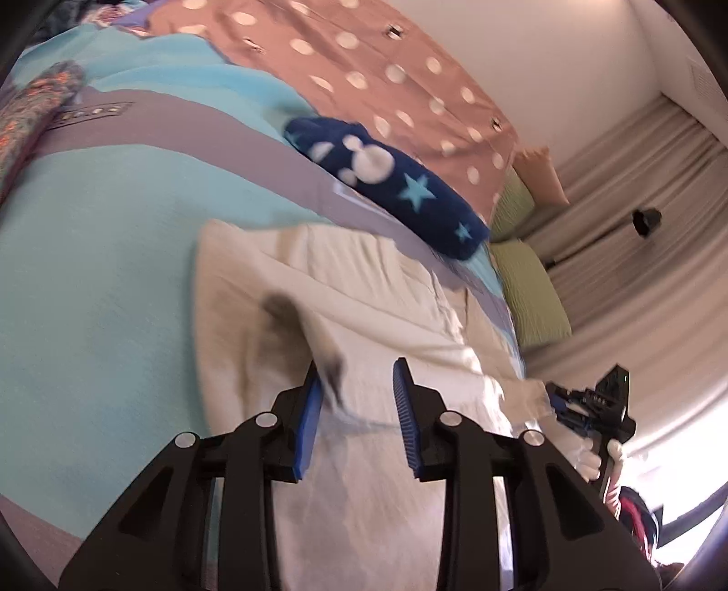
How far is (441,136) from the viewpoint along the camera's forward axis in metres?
0.84

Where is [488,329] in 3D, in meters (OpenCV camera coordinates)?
(0.196, 0.051, 0.395)

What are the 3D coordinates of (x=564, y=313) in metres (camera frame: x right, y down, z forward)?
(0.905, 0.075, 1.001)

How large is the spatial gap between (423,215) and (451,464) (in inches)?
15.15

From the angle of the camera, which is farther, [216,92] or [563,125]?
[563,125]

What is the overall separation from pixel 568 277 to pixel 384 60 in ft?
4.15

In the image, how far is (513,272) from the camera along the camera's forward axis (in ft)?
3.74

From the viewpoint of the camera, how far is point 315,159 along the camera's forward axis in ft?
1.27

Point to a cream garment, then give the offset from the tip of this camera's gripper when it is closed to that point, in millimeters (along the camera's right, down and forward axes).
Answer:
[355, 318], offset (-3, -19, 66)

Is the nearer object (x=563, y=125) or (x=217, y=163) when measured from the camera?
(x=217, y=163)

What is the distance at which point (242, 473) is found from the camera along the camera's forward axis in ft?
0.18

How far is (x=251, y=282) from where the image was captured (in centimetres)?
14.4

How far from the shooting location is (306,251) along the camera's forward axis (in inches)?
7.86

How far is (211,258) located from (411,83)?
96.6cm

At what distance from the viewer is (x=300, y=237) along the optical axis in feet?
0.65

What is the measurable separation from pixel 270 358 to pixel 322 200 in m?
0.18

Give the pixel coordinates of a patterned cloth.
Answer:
[32,118]

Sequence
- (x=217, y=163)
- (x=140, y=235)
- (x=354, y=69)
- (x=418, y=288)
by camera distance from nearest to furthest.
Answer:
(x=140, y=235), (x=217, y=163), (x=418, y=288), (x=354, y=69)

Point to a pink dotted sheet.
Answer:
(373, 68)

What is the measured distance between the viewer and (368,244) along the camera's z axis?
0.26m
